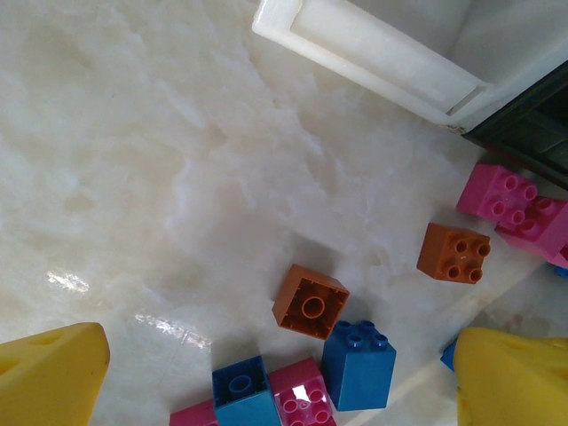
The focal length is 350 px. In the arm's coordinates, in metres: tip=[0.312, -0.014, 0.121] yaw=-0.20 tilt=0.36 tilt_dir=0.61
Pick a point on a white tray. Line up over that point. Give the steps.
White tray: pixel (374, 58)
Spot straight below the gripper: (231, 239)
Offset right in the image ≈ 0.061 m
Offset up in the image ≈ 0.091 m
Image right, in the arm's axes = (cos(yaw), sin(yaw)) = (cos(-0.20), sin(-0.20)) = (0.980, -0.199)
Image up, in the arm's axes = (-sin(yaw), cos(yaw)) = (0.199, 0.980)
Move = offset right × image right + offset up × image up = 0.061 × (0.980, -0.199) + 0.091 × (0.199, 0.980) = (0.078, 0.077) m
Target = tip + move = (0.312, -0.014) + (0.078, 0.077) = (0.390, 0.063) m
Length of the move = √(0.078² + 0.077²) = 0.110 m
Lined up to begin with (within 0.02 m)? 0.110 ≥ 0.02, so no
